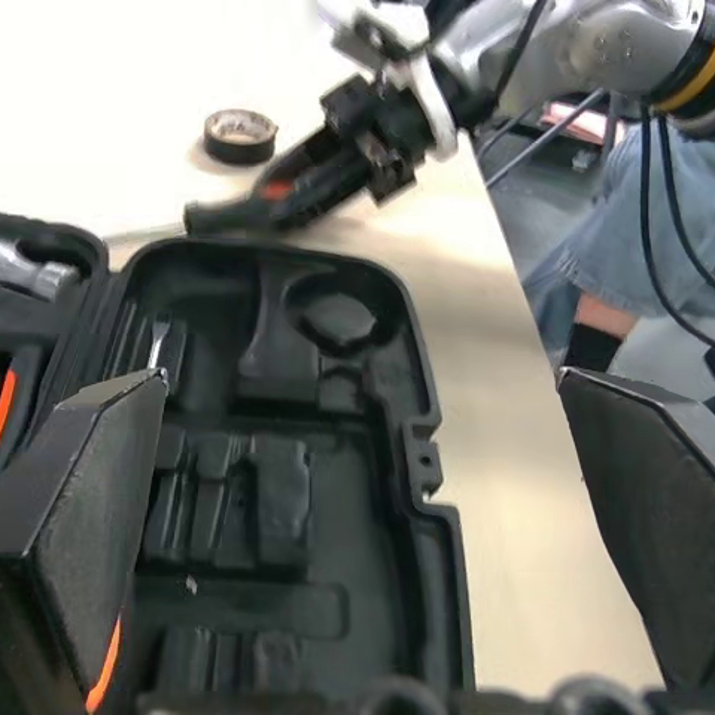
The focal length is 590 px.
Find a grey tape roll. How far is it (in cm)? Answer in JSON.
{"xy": [240, 137], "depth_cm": 37.3}
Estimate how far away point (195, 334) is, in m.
0.26
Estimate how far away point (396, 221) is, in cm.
36.0
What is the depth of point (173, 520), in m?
0.20
